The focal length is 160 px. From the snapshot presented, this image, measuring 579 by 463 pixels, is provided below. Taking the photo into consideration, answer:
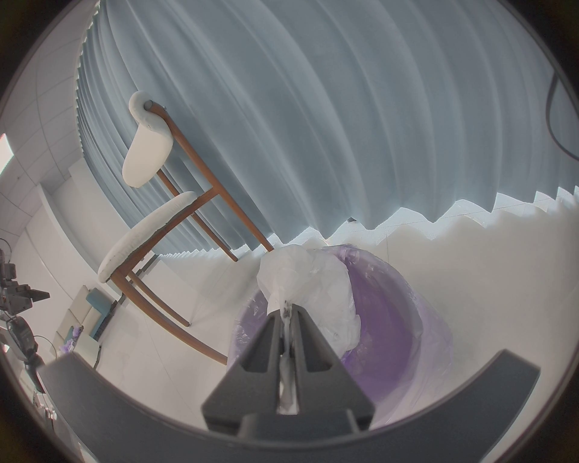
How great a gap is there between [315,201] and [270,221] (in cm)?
21.2

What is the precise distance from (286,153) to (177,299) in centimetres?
109.7

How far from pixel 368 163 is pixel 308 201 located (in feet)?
0.69

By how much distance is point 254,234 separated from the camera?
21.25 inches

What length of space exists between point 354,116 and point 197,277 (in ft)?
3.80

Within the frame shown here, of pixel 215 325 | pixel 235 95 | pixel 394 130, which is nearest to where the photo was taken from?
pixel 394 130

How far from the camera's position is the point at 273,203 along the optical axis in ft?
1.95

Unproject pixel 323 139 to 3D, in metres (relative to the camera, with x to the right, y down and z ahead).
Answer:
(0.099, -0.270, 0.410)

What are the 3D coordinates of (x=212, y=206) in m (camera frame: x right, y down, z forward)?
(-0.356, -0.120, 0.675)

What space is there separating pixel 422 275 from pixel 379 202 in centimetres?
23.7

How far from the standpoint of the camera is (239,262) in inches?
32.45

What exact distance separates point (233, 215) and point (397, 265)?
630 mm

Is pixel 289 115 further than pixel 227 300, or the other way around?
pixel 227 300

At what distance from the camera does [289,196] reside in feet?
2.00

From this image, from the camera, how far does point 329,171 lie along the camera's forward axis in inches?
18.46

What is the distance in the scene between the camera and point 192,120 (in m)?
0.40

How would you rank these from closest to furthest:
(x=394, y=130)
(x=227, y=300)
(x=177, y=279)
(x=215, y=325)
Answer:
1. (x=394, y=130)
2. (x=215, y=325)
3. (x=227, y=300)
4. (x=177, y=279)

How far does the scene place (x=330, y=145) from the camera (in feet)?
1.32

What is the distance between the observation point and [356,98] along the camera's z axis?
281mm

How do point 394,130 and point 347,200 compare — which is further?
point 347,200

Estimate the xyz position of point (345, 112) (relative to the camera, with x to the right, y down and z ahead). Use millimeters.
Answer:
(126, -271, 290)

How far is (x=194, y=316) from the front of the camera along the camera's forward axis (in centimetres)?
65.3
